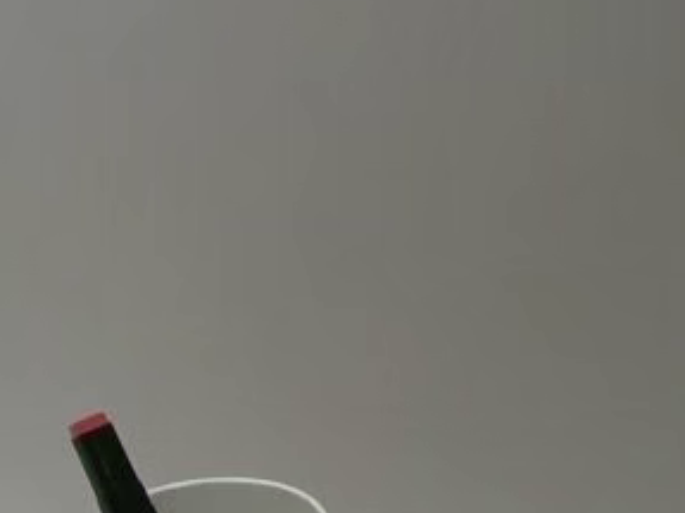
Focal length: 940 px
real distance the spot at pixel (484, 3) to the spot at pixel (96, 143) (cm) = 18.4
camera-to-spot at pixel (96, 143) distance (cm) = 43.3
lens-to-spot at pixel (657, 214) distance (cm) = 36.8
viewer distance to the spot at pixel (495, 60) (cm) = 36.9
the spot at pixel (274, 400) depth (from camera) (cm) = 44.7
